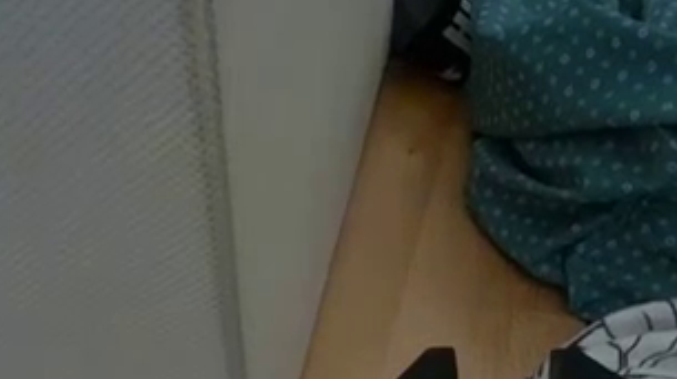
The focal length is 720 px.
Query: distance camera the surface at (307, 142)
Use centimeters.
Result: 19.1 centimeters.
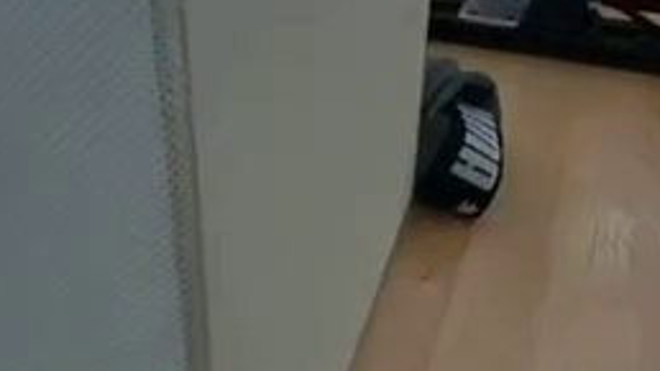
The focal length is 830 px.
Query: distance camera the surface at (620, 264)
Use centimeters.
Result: 40.3 centimeters.
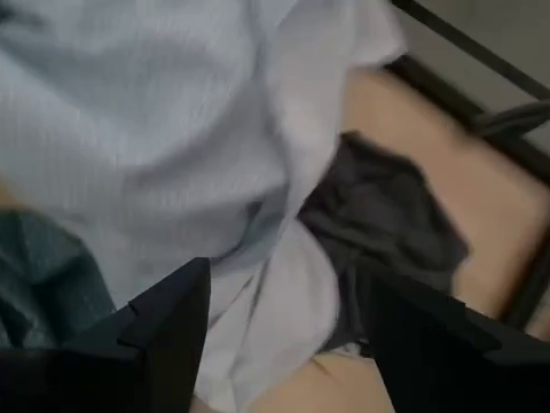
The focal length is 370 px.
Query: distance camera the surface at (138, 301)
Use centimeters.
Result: 7.4 centimeters.
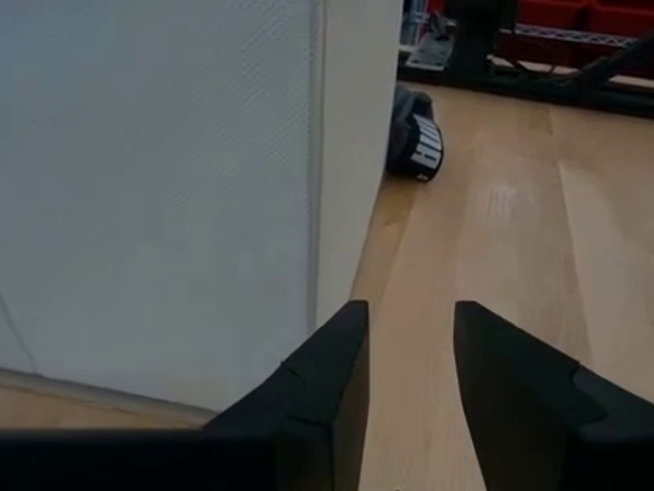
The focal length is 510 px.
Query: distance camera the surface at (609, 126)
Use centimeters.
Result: 56.9 centimeters.
